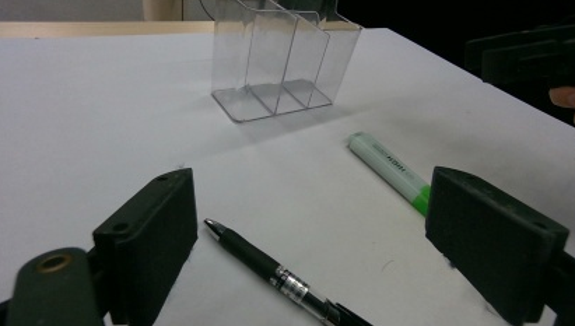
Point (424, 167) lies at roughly 29.4 cm from the camera.
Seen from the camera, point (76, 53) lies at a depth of 30.8 cm.
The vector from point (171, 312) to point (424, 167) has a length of 24.9 cm.
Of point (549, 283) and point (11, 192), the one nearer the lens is point (549, 283).
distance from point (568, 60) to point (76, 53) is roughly 41.8 cm
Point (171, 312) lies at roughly 15.0 cm from the camera.
